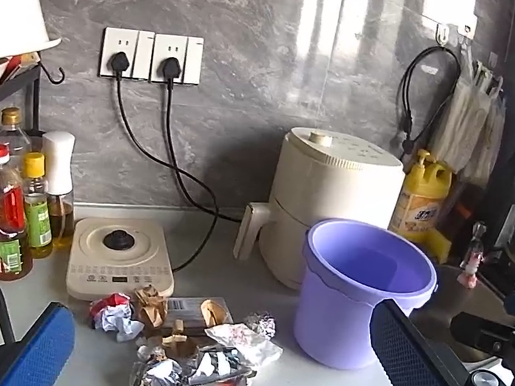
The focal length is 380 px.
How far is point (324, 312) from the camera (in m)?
0.46
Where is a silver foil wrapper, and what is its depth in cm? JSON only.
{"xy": [160, 379], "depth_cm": 38.8}
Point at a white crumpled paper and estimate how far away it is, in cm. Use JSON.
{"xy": [242, 342], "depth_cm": 46.7}
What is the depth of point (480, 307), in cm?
68.8
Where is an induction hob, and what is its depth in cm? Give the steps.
Location: (120, 258)
Opposite edges: (69, 260), (167, 254)
Apparent size = √((167 − 69)² + (260 − 254)²) = 98 px
True size ≈ 16.8 cm
Distance = focal length × true size ÷ apparent size = 380 × 16.8 ÷ 98 = 65.1 cm
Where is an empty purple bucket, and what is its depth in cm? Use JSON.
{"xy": [360, 292], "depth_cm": 40.3}
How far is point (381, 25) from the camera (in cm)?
67.7
